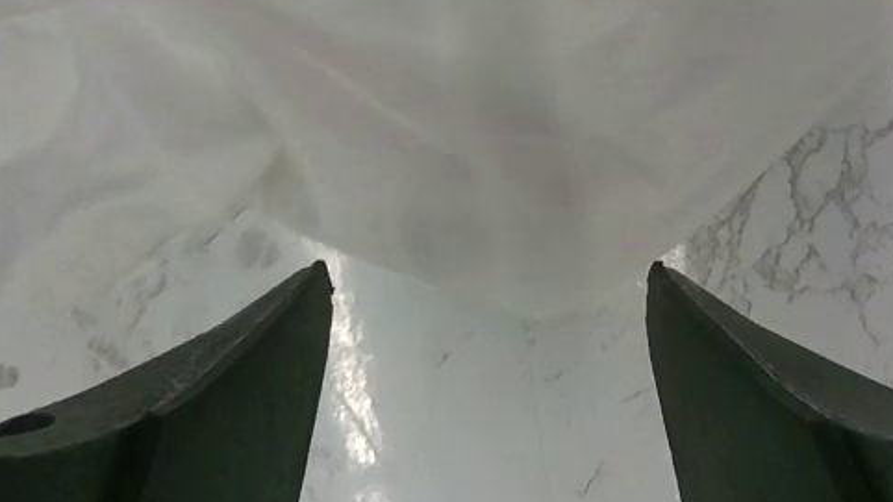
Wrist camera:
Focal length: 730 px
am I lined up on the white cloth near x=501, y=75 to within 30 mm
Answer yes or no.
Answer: Yes
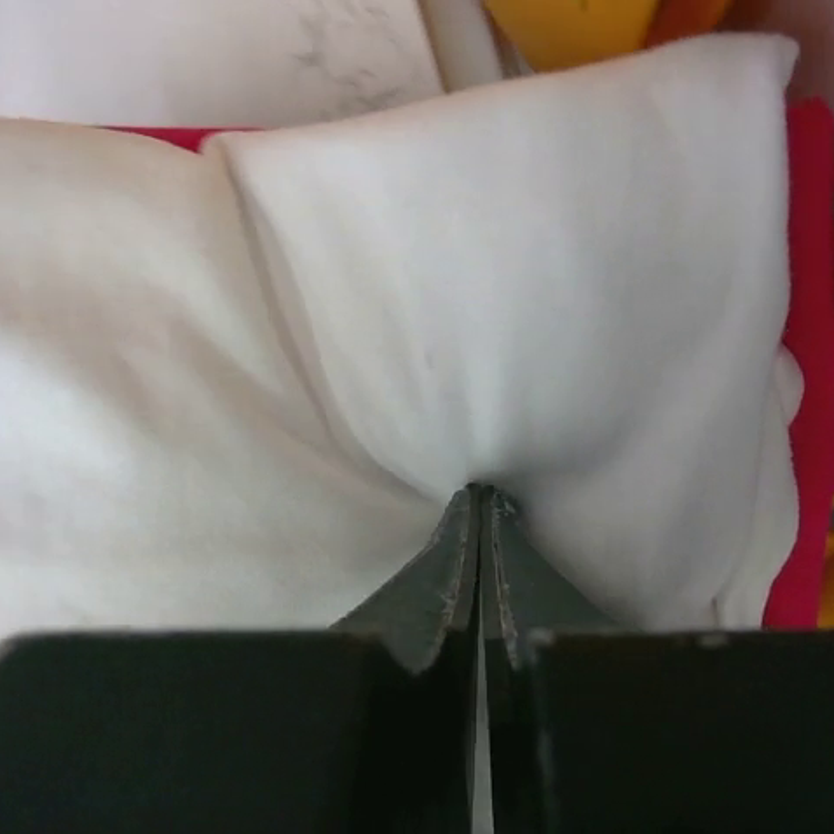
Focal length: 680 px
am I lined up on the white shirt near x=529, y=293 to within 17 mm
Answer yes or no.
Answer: No
